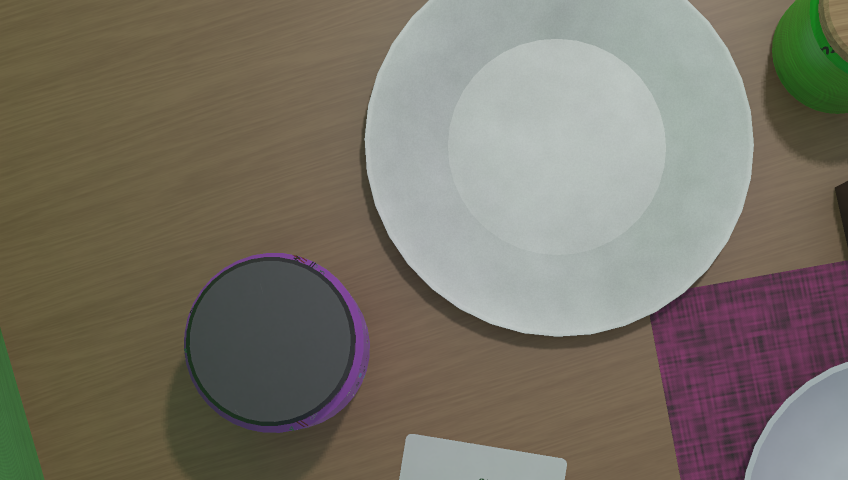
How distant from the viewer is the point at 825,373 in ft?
2.97

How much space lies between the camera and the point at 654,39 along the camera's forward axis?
0.94 meters

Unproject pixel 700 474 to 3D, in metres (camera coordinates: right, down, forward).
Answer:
(0.146, 0.124, 0.932)

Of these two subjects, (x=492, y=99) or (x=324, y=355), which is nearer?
(x=324, y=355)

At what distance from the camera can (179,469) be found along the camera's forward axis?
0.93 m

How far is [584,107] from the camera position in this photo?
946 mm

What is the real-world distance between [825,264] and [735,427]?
99 mm

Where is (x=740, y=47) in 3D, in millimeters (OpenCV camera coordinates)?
(170, -104, 953)

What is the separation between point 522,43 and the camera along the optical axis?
949mm

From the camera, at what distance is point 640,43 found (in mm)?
945

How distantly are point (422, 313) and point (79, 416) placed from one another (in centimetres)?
18.9

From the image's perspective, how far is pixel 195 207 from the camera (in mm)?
946

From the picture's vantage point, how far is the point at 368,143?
92.8 centimetres

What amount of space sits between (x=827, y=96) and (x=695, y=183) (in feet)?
0.27

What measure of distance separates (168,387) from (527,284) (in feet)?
0.65

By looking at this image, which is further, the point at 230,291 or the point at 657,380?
the point at 657,380

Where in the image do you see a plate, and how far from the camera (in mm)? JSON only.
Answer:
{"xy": [559, 156], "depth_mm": 944}
